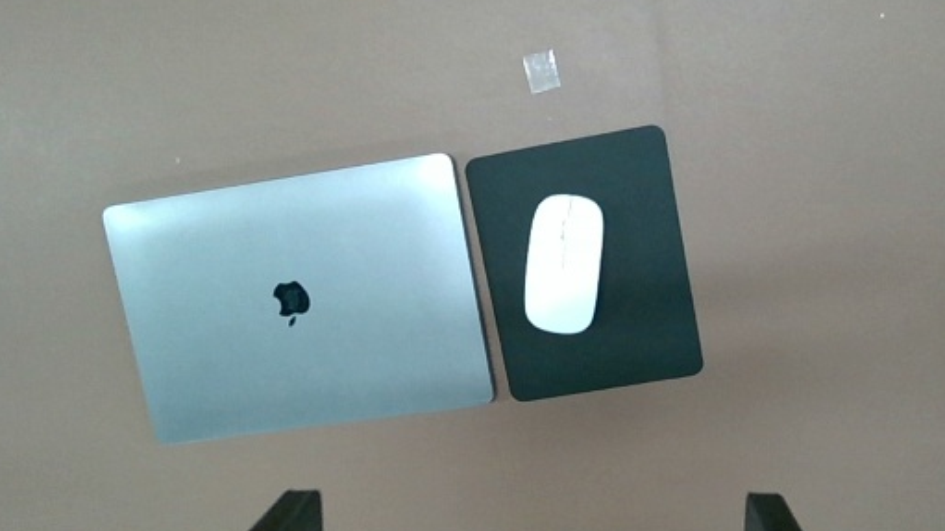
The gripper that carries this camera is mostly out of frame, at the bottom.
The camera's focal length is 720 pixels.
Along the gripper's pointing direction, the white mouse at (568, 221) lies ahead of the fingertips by 41 centimeters.
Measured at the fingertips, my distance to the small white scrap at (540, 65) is 45 centimeters.
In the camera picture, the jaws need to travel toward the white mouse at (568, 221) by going up.
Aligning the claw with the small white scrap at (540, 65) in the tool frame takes 2 centimeters left and 16 centimeters up.
